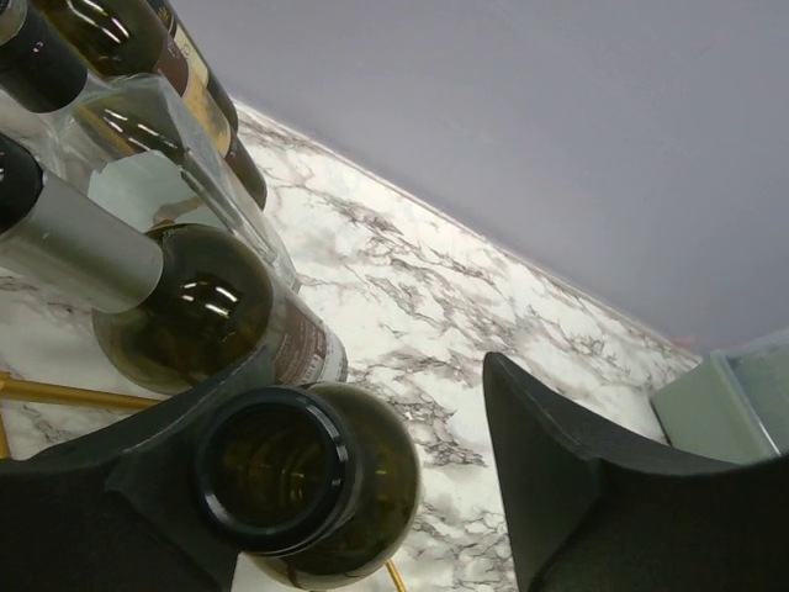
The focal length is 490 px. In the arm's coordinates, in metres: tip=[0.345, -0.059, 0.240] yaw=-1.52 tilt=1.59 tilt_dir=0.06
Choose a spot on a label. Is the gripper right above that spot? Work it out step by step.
Label: pixel (174, 67)
Going straight down, the gripper lands at: (190, 539)
Offset right in the image ≈ -0.108 m
Offset up in the image ≈ 0.202 m
Image right, in the arm's axes = (cos(yaw), sin(yaw)) = (cos(-1.52), sin(-1.52)) = (0.051, -0.999)
Image up, in the arm's axes = (-sin(yaw), cos(yaw)) = (0.999, 0.051)
Move = offset right × image right + offset up × image up = -0.108 × (0.051, -0.999) + 0.202 × (0.999, 0.051) = (0.196, 0.118) m
Target = tip + move = (0.345, -0.059) + (0.196, 0.118) = (0.541, 0.059) m
Distance to move = √(0.196² + 0.118²) = 0.229 m
Lined up (within 0.02 m)? 0.229 ≥ 0.02, so no
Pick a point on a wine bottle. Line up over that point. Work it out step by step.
Wine bottle: pixel (181, 299)
Going straight down, the gripper lands at: (190, 539)
Offset right in the image ≈ -0.058 m
Offset up in the image ≈ 0.028 m
Image right, in the arm's axes = (cos(yaw), sin(yaw)) = (cos(-1.52), sin(-1.52)) = (0.051, -0.999)
Image up, in the arm's axes = (-sin(yaw), cos(yaw)) = (0.999, 0.051)
Move = offset right × image right + offset up × image up = -0.058 × (0.051, -0.999) + 0.028 × (0.999, 0.051) = (0.025, 0.059) m
Target = tip + move = (0.345, -0.059) + (0.025, 0.059) = (0.370, 0.000) m
Distance to move = √(0.025² + 0.059²) = 0.064 m
Lined up before moving (within 0.02 m)? 0.064 ≥ 0.02, so no
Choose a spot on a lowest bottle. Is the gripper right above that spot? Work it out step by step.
Lowest bottle: pixel (118, 36)
Going straight down, the gripper lands at: (190, 539)
Offset right in the image ≈ -0.132 m
Offset up in the image ≈ 0.179 m
Image right, in the arm's axes = (cos(yaw), sin(yaw)) = (cos(-1.52), sin(-1.52)) = (0.051, -0.999)
Image up, in the arm's axes = (-sin(yaw), cos(yaw)) = (0.999, 0.051)
Move = offset right × image right + offset up × image up = -0.132 × (0.051, -0.999) + 0.179 × (0.999, 0.051) = (0.172, 0.141) m
Target = tip + move = (0.345, -0.059) + (0.172, 0.141) = (0.517, 0.082) m
Distance to move = √(0.172² + 0.141²) = 0.222 m
Lined up (within 0.02 m)? 0.222 ≥ 0.02, so no
